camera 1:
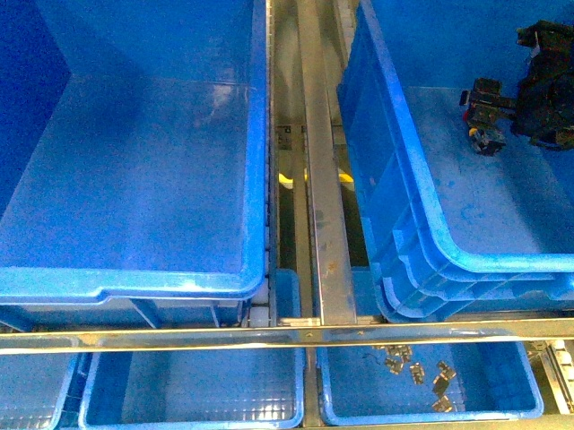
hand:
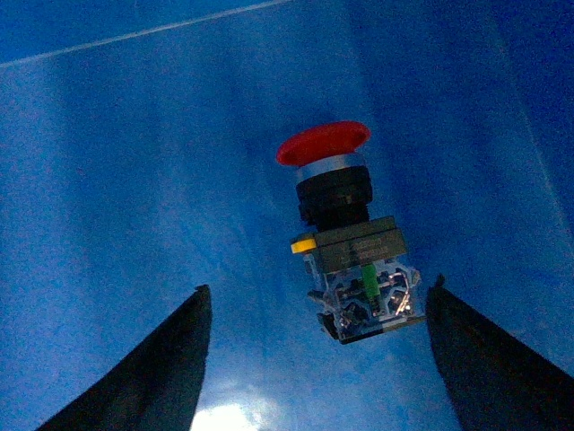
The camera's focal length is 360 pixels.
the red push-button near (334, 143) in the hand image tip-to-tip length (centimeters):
4.1
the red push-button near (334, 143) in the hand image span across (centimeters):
1.3
